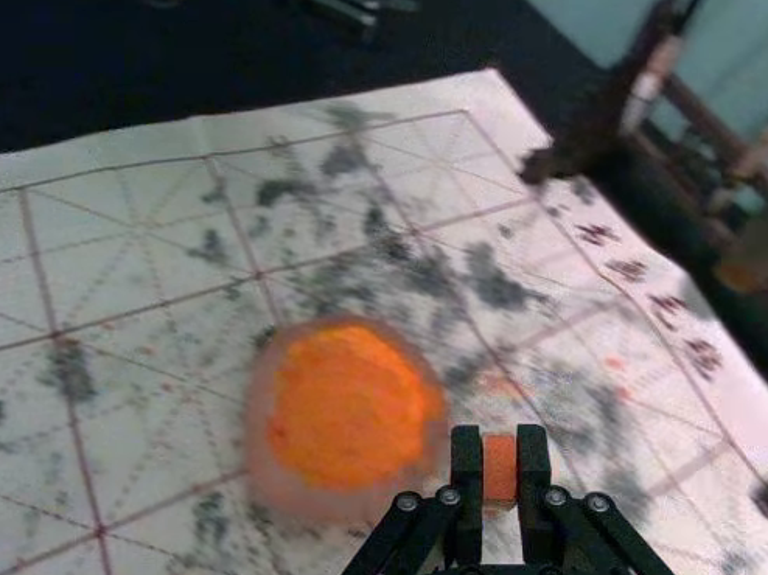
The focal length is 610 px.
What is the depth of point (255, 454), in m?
0.264
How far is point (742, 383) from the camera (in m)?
0.363
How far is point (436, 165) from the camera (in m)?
0.430
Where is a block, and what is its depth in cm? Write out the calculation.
Position in the image: (499, 471)
Endpoints: (498, 434), (500, 507)
Span in the image = sqrt((500 - 498)**2 + (507 - 434)**2) = 73 px
True span ~ 1.7 cm
Distance from the camera = focal length * true span / span in the image = 610 * 1.7 / 73 = 14.2 cm
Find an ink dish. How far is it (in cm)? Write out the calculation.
Position in the image: (345, 411)
Endpoints: (342, 525), (350, 317)
Span in the image = sqrt((350 - 342)**2 + (525 - 317)**2) = 208 px
True span ~ 10.0 cm
Distance from the camera = focal length * true span / span in the image = 610 * 10.0 / 208 = 29.3 cm
